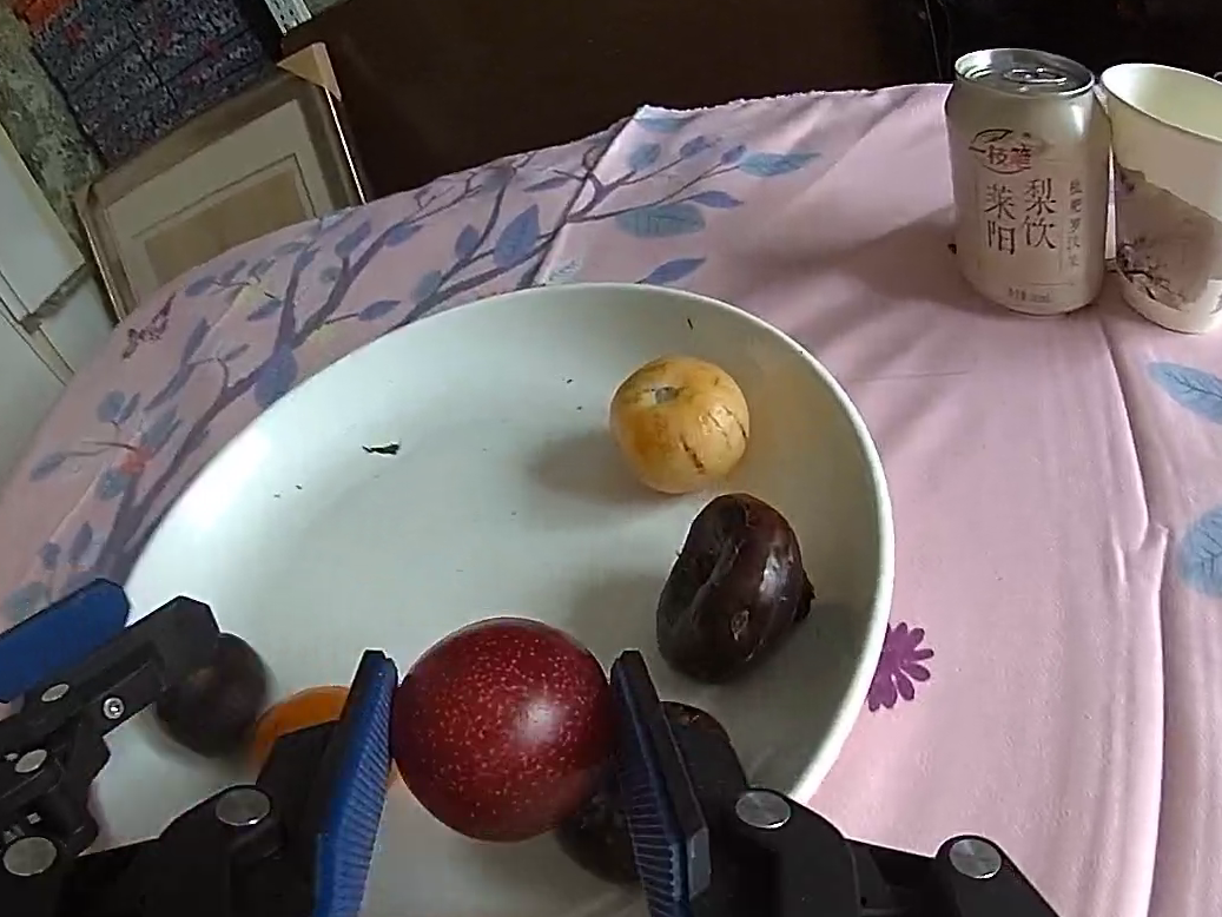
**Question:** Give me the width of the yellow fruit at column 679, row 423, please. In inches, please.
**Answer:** 1.6

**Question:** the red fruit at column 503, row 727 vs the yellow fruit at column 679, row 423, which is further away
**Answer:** yellow fruit

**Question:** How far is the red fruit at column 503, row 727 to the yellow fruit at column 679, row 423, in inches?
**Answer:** 4.6

